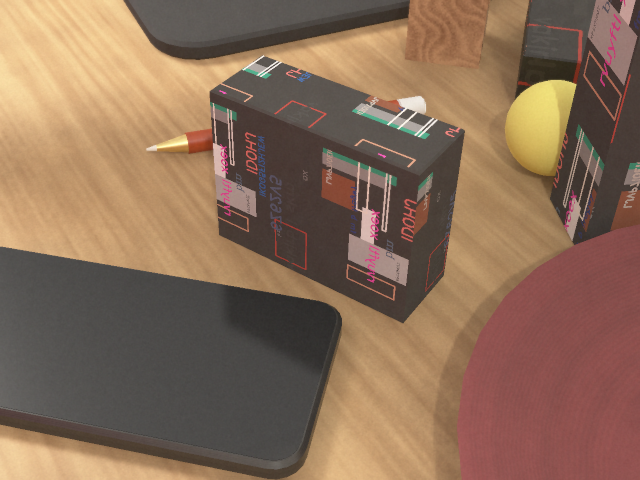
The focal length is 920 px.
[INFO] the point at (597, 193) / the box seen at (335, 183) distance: 0.10 meters
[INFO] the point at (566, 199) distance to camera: 0.36 meters
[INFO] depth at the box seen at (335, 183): 0.30 meters
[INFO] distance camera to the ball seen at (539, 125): 0.37 meters
